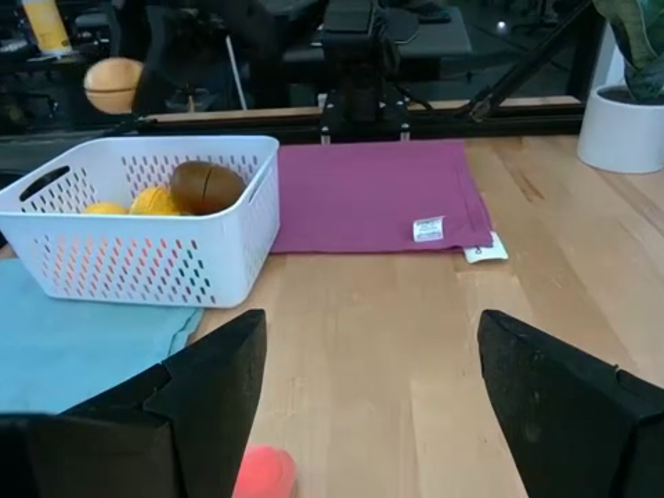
**Is the spot at pixel [57, 174] less than 61 cm from the camera? Reply YES or NO.**
YES

**Need the camera-distance difference: the spot at pixel [51, 288] minus the spot at pixel [336, 455]. I need it in centimeters. Number only.**
11.2

**Find which of the spot at pixel [493, 358] and the spot at pixel [504, 118] lies farther from the camera.**
spot at pixel [504, 118]

**does the camera sit more than 20 cm from the spot at pixel [249, 273]
Reply YES or NO.**
YES

**How far back from the lens is the spot at pixel [215, 44] in centimeters? Number only.**
33.3

**Estimate the true distance between the spot at pixel [493, 358] and the spot at pixel [51, 288]. I need it in centimeters. Number only.**
35.3

